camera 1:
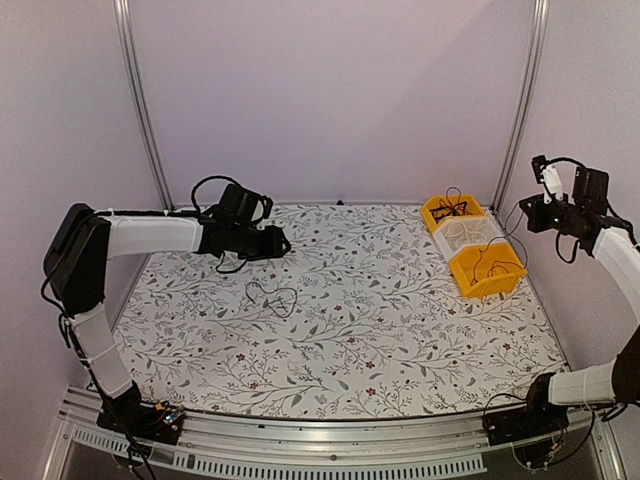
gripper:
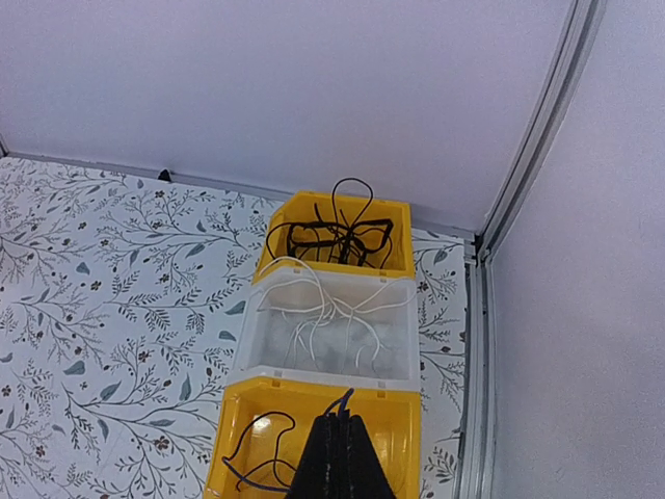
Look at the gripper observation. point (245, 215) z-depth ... 518 mm
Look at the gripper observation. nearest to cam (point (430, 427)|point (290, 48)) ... Point (430, 427)
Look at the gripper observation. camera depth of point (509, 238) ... 484 mm
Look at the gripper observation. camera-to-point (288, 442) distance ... 310 mm
